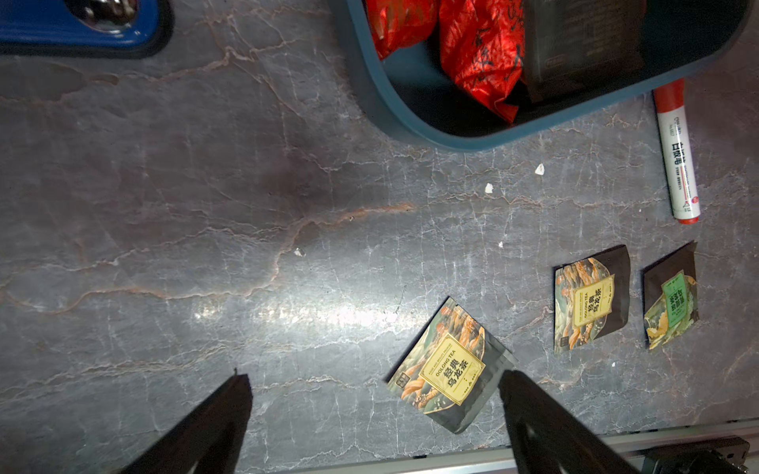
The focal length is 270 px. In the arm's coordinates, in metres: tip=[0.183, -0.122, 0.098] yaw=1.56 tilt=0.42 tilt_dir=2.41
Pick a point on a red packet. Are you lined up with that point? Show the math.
Red packet: at (480, 25)
Where the gripper would land: (339, 293)
Error right in the picture ≈ 0.067 m
Error up in the picture ≈ 0.139 m
Picture right, in the arm's axes = (cos(yaw), sin(yaw)) = (cos(1.56), sin(1.56)) = (0.011, 1.000)
Picture up, in the arm's axes = (-sin(yaw), cos(yaw)) = (-1.000, 0.011)
Move = error right * picture right + error up * picture up = 0.067 * (0.011, 1.000) + 0.139 * (-1.000, 0.011) = (-0.138, 0.069) m
Goal = tip + move = (0.183, -0.122) + (-0.138, 0.069) = (0.045, -0.053) m
Distance to move = sqrt((-0.138)^2 + 0.069^2) = 0.154 m
Lined up (within 0.02 m)? 0.154 >= 0.02, so no
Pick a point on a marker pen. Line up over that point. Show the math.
Marker pen: at (668, 94)
Where the gripper would land: (339, 293)
Error right in the picture ≈ 0.275 m
Error up in the picture ≈ 0.137 m
Picture right, in the arm's axes = (cos(yaw), sin(yaw)) = (cos(1.56), sin(1.56)) = (0.011, 1.000)
Picture up, in the arm's axes = (-sin(yaw), cos(yaw)) = (-1.000, 0.011)
Move = error right * picture right + error up * picture up = 0.275 * (0.011, 1.000) + 0.137 * (-1.000, 0.011) = (-0.134, 0.277) m
Goal = tip + move = (0.183, -0.122) + (-0.134, 0.277) = (0.049, 0.155) m
Distance to move = sqrt((-0.134)^2 + 0.277^2) = 0.308 m
Lined up before the move (within 0.02 m)? 0.308 >= 0.02, so no
